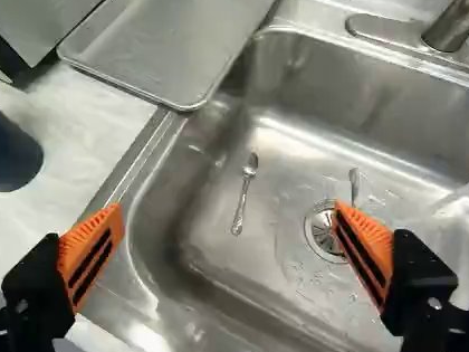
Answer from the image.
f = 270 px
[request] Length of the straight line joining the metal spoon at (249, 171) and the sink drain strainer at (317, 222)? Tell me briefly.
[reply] About 6.3 in.
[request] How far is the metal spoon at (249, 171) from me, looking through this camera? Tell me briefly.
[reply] Somewhere near 20.7 in.
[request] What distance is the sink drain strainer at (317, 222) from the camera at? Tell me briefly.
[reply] 19.6 in, roughly.
